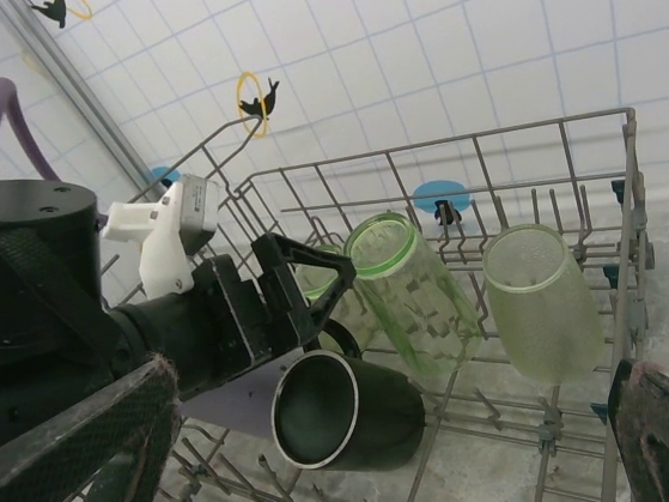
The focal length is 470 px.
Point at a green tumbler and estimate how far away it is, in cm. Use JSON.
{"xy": [426, 315], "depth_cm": 37.3}
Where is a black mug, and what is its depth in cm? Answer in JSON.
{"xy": [348, 412], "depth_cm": 31.7}
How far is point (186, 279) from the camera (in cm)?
27.8
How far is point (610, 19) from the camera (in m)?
0.472
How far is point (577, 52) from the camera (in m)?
0.502
